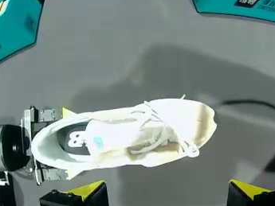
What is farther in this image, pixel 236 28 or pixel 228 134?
pixel 236 28

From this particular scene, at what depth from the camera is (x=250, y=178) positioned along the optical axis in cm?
27.7

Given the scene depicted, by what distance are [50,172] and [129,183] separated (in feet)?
0.483

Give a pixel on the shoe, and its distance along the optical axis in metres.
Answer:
[124, 136], 0.214 metres

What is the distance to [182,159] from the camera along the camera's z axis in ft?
0.966

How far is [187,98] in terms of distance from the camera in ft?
1.026

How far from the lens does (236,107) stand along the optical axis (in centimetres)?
30.5

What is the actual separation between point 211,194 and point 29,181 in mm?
402

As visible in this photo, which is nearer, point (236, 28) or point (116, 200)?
point (116, 200)

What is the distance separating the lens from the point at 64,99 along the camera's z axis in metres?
0.324

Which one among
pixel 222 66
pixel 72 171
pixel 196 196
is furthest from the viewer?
pixel 222 66

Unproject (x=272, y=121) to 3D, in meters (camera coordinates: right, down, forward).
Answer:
(0.307, 0.035, 0.295)

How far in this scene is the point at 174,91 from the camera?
31.6cm

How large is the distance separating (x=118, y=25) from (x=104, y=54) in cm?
7.4

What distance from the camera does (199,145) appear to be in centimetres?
24.0

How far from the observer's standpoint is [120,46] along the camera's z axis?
0.336 m

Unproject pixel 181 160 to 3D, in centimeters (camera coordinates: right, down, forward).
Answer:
(8.0, 10.6, 29.4)
